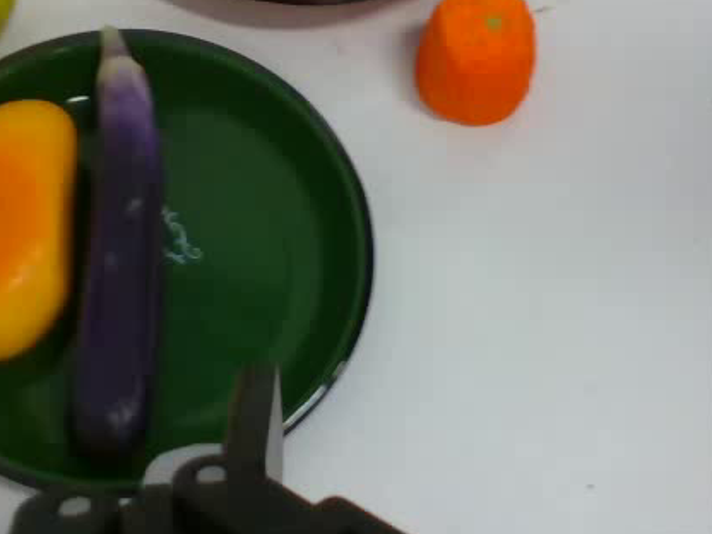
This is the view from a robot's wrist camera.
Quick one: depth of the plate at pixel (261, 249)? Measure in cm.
The camera is 49.1 cm from the plate at pixel (261, 249).
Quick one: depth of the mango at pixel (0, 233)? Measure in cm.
The camera is 43.6 cm from the mango at pixel (0, 233).
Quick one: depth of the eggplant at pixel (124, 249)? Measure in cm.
The camera is 44.4 cm from the eggplant at pixel (124, 249).
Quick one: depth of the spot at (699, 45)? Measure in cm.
The camera is 56.1 cm from the spot at (699, 45).
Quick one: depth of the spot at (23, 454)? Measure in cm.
The camera is 43.8 cm from the spot at (23, 454).
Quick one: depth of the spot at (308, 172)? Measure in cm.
The camera is 49.7 cm from the spot at (308, 172).
